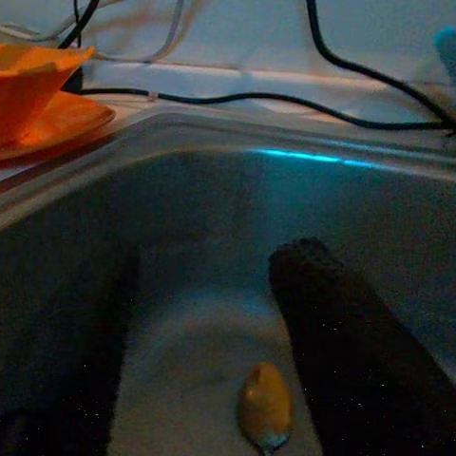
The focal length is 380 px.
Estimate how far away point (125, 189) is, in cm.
26.8
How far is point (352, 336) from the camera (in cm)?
6.6
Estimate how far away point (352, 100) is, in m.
0.327
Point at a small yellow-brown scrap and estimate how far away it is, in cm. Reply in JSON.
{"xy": [265, 404], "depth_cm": 28.7}
